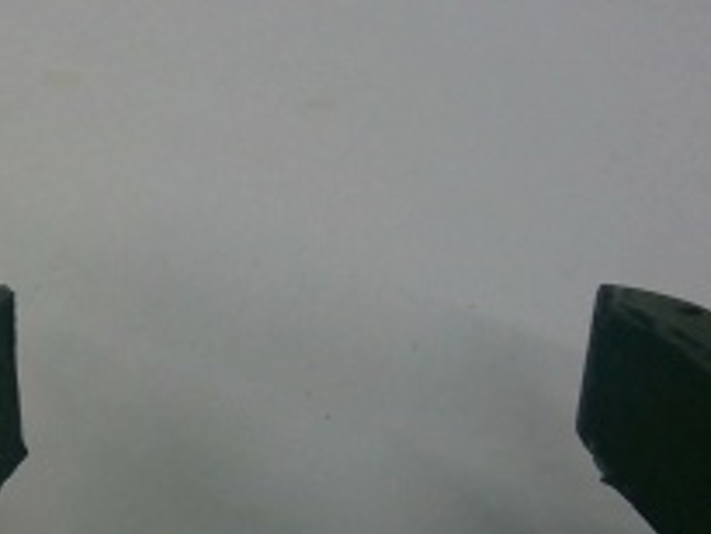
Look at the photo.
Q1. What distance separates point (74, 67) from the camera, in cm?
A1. 16.9 cm from the camera.

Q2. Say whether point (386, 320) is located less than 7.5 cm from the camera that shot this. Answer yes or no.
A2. no

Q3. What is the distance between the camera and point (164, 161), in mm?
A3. The depth is 154 mm.

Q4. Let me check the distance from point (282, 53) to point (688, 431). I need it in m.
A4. approx 0.127 m

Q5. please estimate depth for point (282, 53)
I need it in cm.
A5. Around 17.8 cm.

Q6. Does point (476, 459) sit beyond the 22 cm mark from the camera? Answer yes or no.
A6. no

